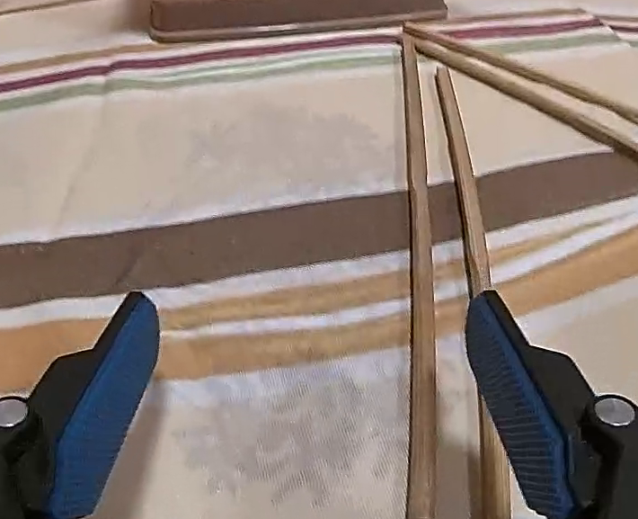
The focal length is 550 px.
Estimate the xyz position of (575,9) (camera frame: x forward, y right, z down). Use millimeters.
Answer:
(336, 186, -171)

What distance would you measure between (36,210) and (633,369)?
218 millimetres

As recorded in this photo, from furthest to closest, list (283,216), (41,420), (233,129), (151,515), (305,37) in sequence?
(305,37) → (233,129) → (283,216) → (151,515) → (41,420)

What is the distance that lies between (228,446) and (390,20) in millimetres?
262

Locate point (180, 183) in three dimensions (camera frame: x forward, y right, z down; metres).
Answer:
(0.208, -0.054, -0.029)

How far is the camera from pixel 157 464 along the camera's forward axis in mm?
135

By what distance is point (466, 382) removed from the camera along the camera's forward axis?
6.08 inches

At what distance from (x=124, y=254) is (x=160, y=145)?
62 mm

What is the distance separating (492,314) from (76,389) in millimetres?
77

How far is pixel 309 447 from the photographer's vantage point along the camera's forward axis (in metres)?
0.14

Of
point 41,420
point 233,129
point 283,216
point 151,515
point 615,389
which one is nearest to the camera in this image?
point 41,420

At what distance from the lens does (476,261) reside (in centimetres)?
18.0

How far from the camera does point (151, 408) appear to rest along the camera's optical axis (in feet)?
0.48

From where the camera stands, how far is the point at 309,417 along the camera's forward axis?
0.480 ft

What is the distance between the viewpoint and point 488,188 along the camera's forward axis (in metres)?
0.21

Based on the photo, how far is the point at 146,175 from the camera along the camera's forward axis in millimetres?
210

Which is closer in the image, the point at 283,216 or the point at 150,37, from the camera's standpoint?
the point at 283,216

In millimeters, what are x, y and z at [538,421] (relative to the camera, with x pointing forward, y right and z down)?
(77, 33, 25)

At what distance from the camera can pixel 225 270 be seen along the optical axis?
0.18m

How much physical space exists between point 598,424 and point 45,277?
0.17 metres

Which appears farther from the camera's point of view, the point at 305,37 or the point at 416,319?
the point at 305,37

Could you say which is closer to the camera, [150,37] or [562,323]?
[562,323]
